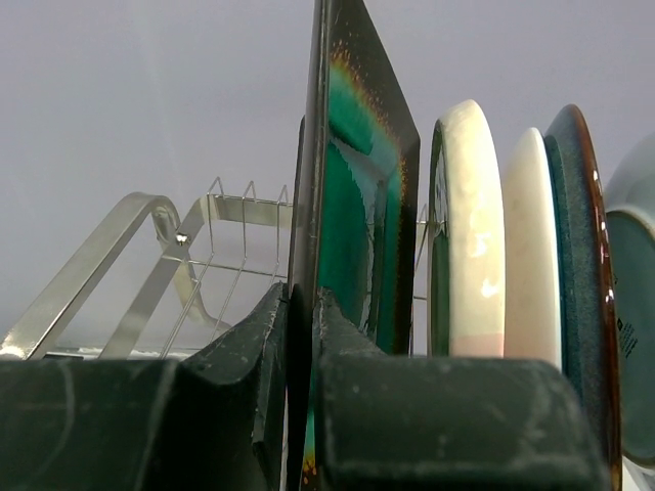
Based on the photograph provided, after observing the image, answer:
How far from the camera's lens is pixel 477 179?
0.497 feet

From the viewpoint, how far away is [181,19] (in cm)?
33.3

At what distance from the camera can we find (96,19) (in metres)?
0.34

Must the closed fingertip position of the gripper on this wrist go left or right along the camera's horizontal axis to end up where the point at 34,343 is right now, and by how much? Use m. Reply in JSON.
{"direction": "left", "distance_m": 0.138}

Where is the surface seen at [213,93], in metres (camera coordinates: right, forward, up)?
(-0.100, 0.375, 0.146)

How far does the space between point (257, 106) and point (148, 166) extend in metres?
0.14

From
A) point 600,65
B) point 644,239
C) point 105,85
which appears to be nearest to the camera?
point 644,239

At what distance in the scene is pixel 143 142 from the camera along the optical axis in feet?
1.35

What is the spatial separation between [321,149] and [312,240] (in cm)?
3.4

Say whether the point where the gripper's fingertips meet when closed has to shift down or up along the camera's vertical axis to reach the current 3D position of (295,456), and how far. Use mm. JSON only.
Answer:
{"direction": "down", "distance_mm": 42}

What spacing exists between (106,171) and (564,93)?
460 mm

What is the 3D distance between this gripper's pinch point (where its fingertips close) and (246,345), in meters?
0.06

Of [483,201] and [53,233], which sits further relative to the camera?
[53,233]

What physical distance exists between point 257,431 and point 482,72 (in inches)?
14.48

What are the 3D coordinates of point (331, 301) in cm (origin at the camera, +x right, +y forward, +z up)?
(0.3, 12.3, -1.6)

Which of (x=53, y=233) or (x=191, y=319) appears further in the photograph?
(x=53, y=233)

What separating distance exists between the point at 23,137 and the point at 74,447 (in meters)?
0.50

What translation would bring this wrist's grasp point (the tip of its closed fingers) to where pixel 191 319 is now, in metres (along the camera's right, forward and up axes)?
(-0.120, 0.244, -0.052)

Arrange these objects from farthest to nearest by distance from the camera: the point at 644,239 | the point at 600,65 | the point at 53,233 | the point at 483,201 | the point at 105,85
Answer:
the point at 53,233 > the point at 105,85 > the point at 600,65 > the point at 644,239 > the point at 483,201

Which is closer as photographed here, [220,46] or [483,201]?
[483,201]

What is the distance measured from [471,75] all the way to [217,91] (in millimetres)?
228

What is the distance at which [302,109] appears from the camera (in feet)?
1.25

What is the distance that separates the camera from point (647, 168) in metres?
0.21

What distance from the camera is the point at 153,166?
1.414 feet

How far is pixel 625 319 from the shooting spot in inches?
8.34

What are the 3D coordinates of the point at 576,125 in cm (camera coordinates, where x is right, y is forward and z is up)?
(10.9, 16.9, 5.3)

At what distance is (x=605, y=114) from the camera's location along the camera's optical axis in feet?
1.18
